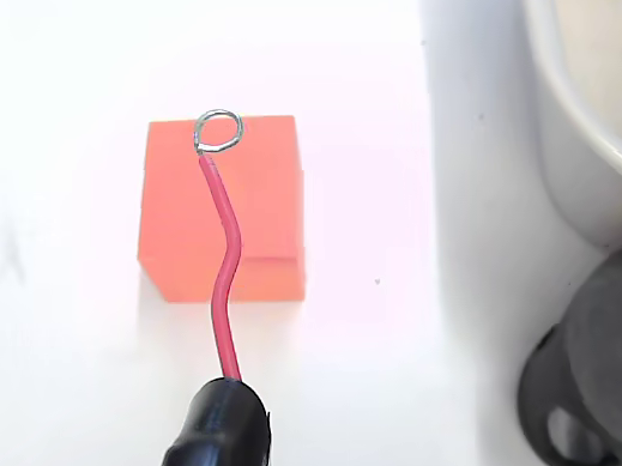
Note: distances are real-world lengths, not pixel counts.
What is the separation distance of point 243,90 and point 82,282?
101 mm

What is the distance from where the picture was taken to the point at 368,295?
0.959ft

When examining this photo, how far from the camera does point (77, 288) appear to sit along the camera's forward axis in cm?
29.7

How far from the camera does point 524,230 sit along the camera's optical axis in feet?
0.983

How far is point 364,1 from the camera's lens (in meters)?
0.346

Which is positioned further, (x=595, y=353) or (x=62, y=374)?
(x=62, y=374)

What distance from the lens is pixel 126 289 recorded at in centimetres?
29.6

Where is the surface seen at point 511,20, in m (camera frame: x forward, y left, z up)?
(0.341, -0.087, 0.093)

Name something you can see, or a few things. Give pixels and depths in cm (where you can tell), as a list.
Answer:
- black holed cylinder (620,373): 20.2 cm
- orange cube (267,201): 25.5 cm
- ring terminal (219,131)
- wire (224,270)

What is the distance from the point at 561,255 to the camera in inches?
11.53

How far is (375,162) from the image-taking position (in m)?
0.314

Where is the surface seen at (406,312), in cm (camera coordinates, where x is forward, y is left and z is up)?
(28.9, -3.4, -2.8)

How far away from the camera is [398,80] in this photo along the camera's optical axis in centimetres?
32.9

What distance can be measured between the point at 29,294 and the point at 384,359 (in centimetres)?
13.4

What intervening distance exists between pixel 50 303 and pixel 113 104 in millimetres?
88

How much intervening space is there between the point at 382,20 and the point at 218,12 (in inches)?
2.79

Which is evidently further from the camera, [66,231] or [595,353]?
[66,231]
